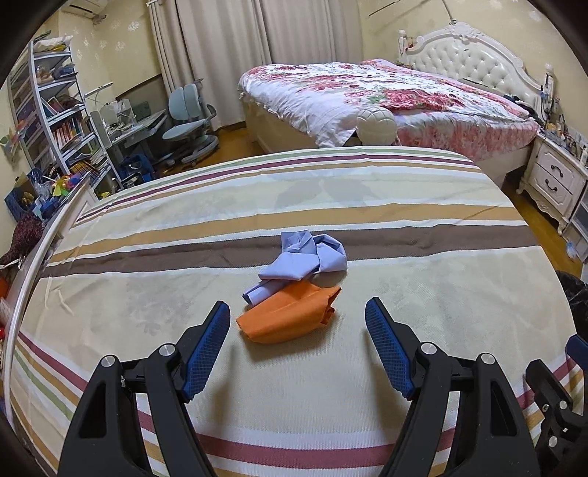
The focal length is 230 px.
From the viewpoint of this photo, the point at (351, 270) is 15.1 cm away.
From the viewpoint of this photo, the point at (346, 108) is 45.4 cm away.
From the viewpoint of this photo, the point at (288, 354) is 11.8 cm away.
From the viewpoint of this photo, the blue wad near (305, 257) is 14.0 cm away.
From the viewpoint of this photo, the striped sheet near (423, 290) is 13.1 cm away.
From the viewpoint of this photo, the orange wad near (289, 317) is 11.3 cm away.
